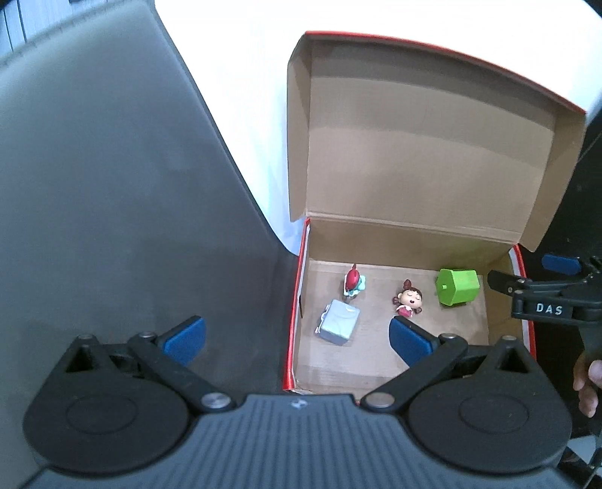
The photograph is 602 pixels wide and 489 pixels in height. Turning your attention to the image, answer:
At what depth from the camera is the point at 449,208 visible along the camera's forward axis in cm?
30.4

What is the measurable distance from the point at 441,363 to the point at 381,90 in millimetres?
252

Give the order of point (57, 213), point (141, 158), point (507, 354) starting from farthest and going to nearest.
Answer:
point (141, 158), point (57, 213), point (507, 354)

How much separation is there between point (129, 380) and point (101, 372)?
0.035 feet

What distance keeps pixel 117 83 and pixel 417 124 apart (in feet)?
0.888

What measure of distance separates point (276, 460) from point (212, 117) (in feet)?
0.936

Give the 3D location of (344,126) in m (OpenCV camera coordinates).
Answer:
(0.052, -0.132, 0.267)

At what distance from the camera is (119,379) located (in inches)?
2.41

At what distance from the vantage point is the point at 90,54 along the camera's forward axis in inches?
4.40

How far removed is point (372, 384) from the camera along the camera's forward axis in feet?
1.044

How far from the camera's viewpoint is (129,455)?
1.49 inches

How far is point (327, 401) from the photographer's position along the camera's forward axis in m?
0.061

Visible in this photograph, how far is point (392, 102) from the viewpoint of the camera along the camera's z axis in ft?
0.783

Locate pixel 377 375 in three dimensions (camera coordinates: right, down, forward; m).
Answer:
(0.105, 0.150, 0.323)

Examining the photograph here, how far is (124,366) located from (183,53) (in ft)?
0.844

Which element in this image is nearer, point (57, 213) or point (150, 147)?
point (57, 213)

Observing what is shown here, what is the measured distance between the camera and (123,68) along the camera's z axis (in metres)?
0.143

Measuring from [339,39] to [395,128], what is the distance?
0.355 ft

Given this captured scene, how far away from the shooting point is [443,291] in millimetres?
347

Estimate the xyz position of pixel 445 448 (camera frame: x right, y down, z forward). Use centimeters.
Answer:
(3.0, 3.8, 4.0)

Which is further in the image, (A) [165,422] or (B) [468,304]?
(B) [468,304]

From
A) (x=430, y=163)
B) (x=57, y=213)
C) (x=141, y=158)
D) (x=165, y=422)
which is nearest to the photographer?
(x=165, y=422)

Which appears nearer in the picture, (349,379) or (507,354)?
(507,354)
